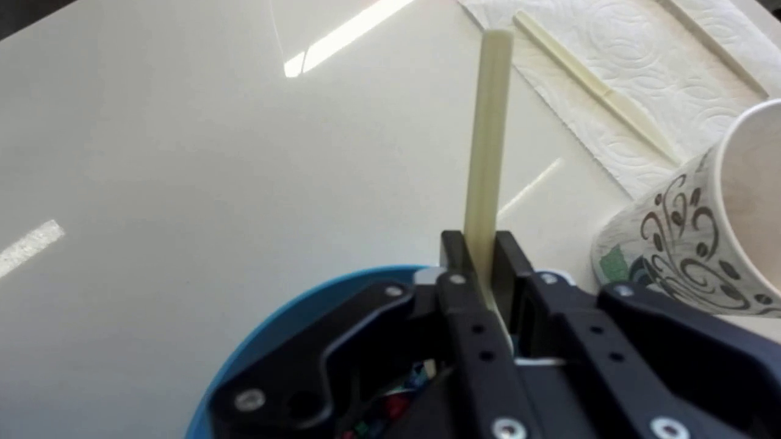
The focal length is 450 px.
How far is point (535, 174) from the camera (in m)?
0.28
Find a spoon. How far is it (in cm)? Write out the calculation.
Pixel: (487, 134)
Edge pixels: (469, 167), (501, 169)
Size in the image = √((501 - 469)² + (169 - 167)²) = 32 px
Actual size ≈ 1.1 cm
Distance = focal length × actual size / size in the image = 450 × 1.1 / 32 = 15.5 cm
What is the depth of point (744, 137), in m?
0.20
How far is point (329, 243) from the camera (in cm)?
25.7
